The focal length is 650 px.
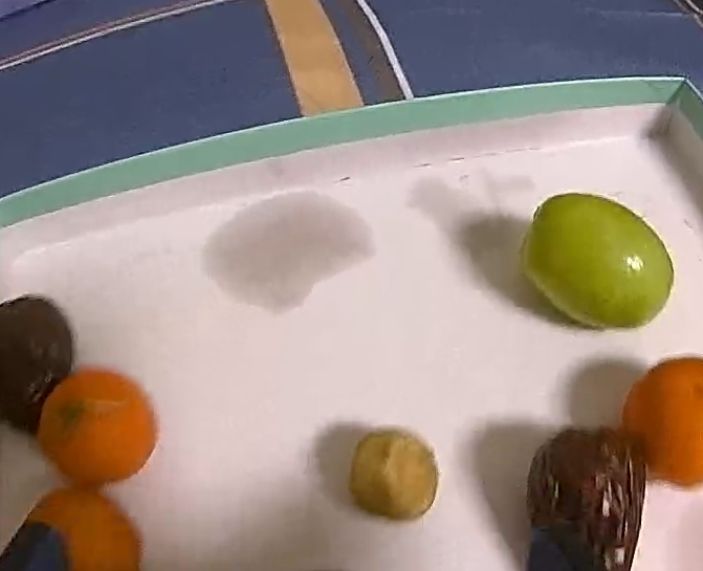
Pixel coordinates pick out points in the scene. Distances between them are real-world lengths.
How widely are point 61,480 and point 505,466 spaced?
0.139m

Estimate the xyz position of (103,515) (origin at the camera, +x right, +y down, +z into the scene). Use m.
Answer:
(-0.066, 0.060, 0.153)

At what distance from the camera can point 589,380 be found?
19.5 cm

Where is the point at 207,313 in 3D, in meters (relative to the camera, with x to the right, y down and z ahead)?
(-0.049, 0.009, 0.216)

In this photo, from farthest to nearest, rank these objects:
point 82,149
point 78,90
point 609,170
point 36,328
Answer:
point 78,90 → point 82,149 → point 609,170 → point 36,328

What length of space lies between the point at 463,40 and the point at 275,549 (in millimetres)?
237

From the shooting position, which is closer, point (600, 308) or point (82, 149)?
point (600, 308)

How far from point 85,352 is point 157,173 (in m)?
0.071

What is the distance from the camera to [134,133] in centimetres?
26.6

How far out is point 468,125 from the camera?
240 millimetres

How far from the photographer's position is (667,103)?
24.3 centimetres

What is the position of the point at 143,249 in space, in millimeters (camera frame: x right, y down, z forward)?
(-78, -14, 233)

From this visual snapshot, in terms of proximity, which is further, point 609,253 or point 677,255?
point 677,255

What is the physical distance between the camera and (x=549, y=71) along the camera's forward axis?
275 mm

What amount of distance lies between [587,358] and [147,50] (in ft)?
0.828

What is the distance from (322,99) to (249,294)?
0.322 feet

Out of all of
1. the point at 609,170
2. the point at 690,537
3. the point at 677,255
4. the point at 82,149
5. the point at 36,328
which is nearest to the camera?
the point at 690,537

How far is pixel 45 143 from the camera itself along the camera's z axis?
0.271 metres

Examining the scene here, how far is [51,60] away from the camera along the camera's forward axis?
0.312m

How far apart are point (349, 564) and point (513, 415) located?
0.067 metres

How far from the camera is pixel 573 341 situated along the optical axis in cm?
20.3

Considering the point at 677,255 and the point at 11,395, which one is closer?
the point at 11,395

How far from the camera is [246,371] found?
0.203 m
